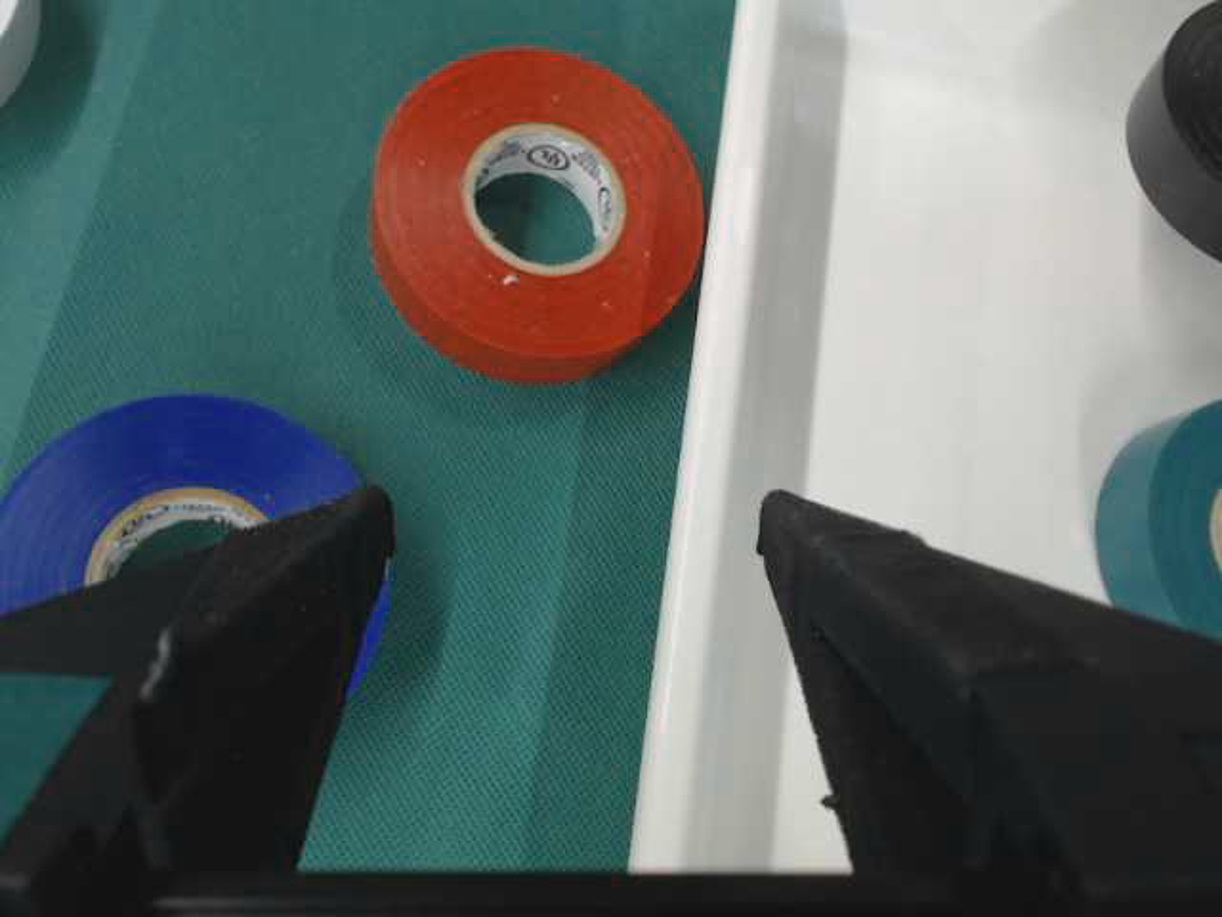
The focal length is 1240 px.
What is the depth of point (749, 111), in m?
0.26
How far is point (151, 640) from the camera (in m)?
0.10
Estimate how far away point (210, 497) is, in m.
0.24
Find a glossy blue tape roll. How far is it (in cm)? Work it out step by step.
Position in the image: (146, 467)
Opposite edges: (130, 403), (172, 524)
Span in pixels = √((172 - 130)² + (524 - 403)²) = 128 px
Physical span ≈ 2.5 cm
Depth = focal length × physical span / span in pixels = 1240 × 2.5 / 128 = 24.2 cm
